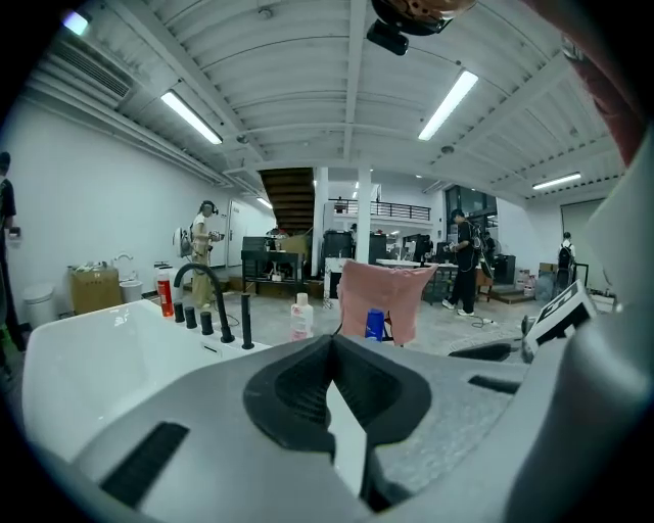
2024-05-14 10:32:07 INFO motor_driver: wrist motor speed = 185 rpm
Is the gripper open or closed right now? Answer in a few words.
It looks open.
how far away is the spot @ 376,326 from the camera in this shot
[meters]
Roughly 0.40 m
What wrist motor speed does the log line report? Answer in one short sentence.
The log reports a wrist motor speed of 185 rpm.
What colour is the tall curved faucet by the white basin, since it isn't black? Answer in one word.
Black.
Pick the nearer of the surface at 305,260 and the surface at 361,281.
The surface at 361,281
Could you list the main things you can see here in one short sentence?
I can see a white tub with a black faucet, a few bottles and cans, a pink chair or draped seat, a cardboard box, a staircase and several people in a large white room.
